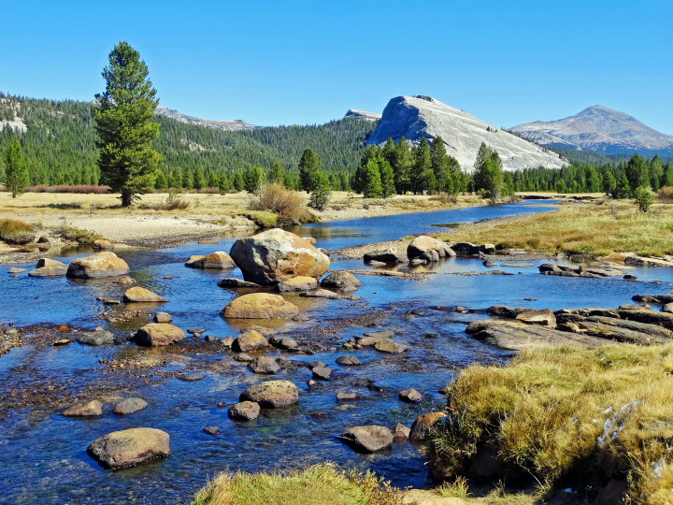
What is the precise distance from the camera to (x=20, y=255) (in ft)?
146

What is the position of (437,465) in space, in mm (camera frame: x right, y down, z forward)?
(2114, 4436, 11448)

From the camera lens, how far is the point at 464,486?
10.5 meters

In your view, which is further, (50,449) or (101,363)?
(101,363)

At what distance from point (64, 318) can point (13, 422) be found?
12.0 meters

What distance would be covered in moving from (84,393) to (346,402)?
7.84 m

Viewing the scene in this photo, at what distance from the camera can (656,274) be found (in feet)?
129

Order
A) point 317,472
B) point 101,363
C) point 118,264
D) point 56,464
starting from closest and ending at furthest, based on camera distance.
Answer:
point 317,472 → point 56,464 → point 101,363 → point 118,264

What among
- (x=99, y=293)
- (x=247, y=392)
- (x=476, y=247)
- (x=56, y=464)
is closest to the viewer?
(x=56, y=464)

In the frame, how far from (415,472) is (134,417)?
7.68 metres

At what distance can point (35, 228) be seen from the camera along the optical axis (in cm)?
5601

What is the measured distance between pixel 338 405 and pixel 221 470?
15.2ft

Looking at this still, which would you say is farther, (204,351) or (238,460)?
(204,351)

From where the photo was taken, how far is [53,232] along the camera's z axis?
55.5m

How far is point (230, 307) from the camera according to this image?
26378 mm

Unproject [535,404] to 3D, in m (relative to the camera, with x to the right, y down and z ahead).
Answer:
(3.86, 2.96, 10.70)

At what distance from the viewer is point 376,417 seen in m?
14.8

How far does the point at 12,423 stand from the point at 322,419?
8.09 metres

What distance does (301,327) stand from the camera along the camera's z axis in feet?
80.6

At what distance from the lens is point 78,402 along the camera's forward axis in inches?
612

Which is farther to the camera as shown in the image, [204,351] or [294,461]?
[204,351]

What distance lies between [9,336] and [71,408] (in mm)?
9326

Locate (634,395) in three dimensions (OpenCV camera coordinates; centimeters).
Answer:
(533, 256, 988)
